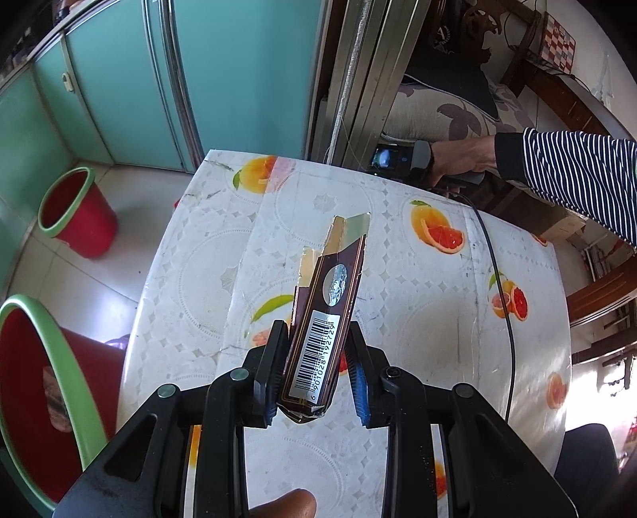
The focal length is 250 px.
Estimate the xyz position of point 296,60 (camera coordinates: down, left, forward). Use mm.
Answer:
(-387, 33, 352)

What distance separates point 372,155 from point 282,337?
0.856 feet

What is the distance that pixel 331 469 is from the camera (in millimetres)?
131

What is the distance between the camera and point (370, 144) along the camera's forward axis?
0.869ft

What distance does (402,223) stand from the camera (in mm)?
225

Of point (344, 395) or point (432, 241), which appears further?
point (432, 241)

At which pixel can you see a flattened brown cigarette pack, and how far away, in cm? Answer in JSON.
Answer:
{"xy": [325, 319], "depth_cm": 9.7}

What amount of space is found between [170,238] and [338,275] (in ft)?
0.539

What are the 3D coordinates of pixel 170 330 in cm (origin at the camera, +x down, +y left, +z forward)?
(5.2, 10.9, 15.9)

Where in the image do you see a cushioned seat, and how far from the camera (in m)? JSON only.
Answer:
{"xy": [458, 108], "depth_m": 0.344}

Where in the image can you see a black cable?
(500, 287)

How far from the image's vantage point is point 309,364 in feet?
0.293

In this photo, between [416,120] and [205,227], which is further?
[416,120]

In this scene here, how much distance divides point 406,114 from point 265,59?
11.76 inches

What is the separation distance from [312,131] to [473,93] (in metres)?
0.407

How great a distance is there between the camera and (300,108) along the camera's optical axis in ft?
1.492

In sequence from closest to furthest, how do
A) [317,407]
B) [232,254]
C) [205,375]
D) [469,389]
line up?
[469,389] → [317,407] → [205,375] → [232,254]

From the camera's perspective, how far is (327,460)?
0.134 meters

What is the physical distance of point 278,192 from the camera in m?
0.222

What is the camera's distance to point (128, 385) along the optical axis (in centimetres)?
13.4

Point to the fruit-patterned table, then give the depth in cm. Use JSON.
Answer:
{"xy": [438, 319], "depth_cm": 19.0}
